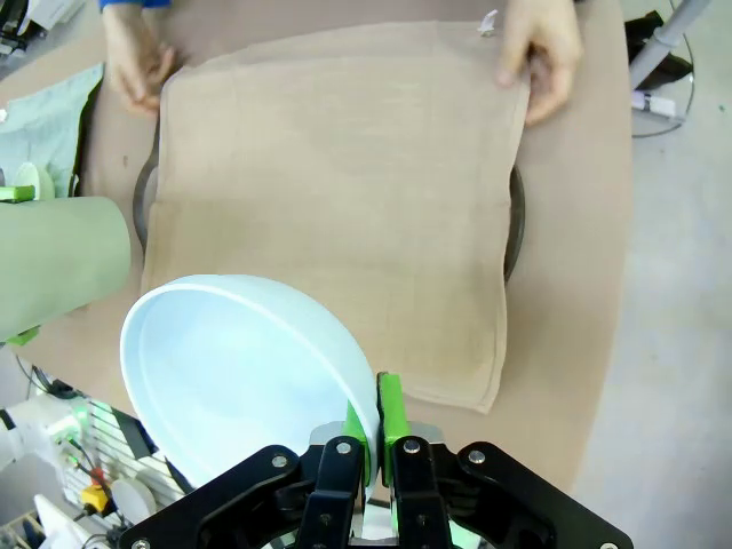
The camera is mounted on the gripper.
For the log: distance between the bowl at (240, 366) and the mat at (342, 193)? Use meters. about 0.258 m
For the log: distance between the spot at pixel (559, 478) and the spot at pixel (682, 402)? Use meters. about 1.135 m
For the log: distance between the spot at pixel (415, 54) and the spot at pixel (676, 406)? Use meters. about 1.383 m
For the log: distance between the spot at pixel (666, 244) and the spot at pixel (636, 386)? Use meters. about 0.465 m
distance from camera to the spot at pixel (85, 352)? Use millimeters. about 530 mm
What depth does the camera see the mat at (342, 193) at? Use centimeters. about 39.0 cm
